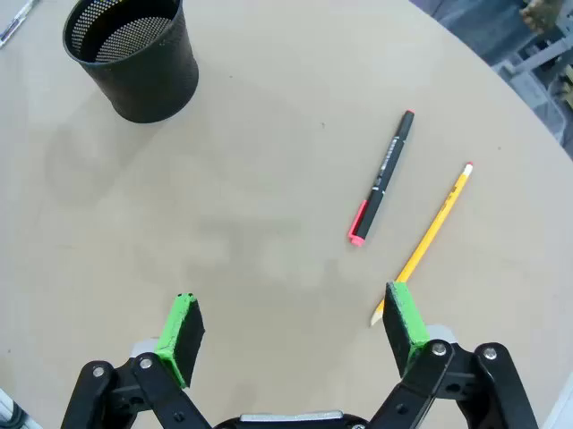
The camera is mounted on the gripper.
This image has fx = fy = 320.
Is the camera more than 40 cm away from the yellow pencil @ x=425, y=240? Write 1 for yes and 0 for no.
0
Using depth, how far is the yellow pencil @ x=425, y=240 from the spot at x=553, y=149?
25.2 cm
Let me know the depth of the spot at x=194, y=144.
24.5 cm
